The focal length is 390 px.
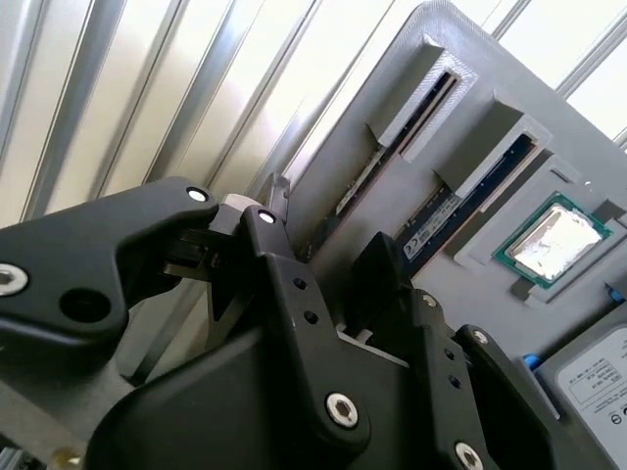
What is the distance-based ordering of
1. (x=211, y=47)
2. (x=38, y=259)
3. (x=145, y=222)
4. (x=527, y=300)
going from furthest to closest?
(x=527, y=300)
(x=211, y=47)
(x=145, y=222)
(x=38, y=259)

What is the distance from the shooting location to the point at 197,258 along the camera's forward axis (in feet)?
0.335

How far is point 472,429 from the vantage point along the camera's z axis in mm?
73

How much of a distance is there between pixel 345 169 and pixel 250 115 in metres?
0.044

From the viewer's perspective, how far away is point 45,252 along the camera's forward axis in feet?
0.208

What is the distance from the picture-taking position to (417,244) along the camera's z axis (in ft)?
0.522

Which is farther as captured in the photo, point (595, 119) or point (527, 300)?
point (527, 300)

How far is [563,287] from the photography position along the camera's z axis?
0.597ft

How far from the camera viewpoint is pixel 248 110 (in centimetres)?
15.4

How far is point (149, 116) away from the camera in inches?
6.10

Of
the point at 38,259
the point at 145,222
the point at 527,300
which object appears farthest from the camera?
the point at 527,300

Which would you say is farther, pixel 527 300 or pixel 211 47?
pixel 527 300

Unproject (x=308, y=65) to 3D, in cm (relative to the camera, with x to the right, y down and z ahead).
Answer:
(-0.2, -6.4, 14.6)

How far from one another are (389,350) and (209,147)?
10.8 cm

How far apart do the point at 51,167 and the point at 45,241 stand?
124mm

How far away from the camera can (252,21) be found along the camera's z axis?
0.139 meters

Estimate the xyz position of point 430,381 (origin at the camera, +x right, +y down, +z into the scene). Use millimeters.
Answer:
(25, 31, 81)

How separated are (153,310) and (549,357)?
0.718 ft

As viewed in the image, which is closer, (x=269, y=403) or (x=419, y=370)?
(x=269, y=403)

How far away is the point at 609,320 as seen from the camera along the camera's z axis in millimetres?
195

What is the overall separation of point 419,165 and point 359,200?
4.0cm

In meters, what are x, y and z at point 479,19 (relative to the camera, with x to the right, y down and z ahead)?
(0.061, -0.078, 0.139)

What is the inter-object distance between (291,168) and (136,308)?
4.48 inches
